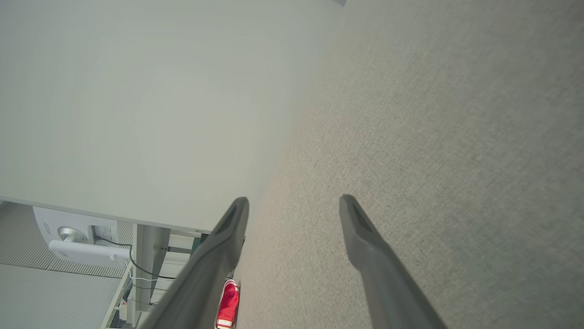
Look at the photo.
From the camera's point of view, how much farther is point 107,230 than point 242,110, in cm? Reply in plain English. Point 107,230 is farther by 32.2cm.
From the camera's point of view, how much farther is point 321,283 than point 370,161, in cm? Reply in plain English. Point 321,283 is farther by 2.8cm.
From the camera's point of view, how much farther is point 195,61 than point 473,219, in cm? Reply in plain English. Point 195,61 is farther by 54.0cm.
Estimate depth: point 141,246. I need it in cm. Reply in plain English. It's 97.5cm away.
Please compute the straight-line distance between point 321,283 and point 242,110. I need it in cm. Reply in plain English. Looks like 63.0cm.
